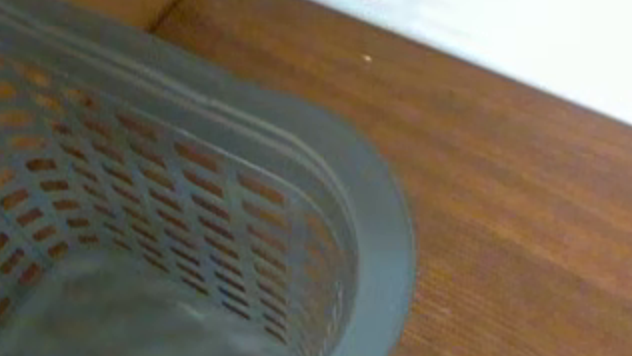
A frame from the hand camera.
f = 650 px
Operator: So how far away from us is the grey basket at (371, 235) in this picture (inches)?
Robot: About 9 inches.
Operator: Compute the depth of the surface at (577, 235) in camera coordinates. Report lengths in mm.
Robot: About 526 millimetres.
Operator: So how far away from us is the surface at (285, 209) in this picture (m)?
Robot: About 0.28 metres.
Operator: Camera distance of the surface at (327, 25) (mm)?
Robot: About 650 millimetres.
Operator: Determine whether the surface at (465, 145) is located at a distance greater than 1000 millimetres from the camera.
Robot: No.
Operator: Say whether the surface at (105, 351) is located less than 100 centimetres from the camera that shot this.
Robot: Yes.
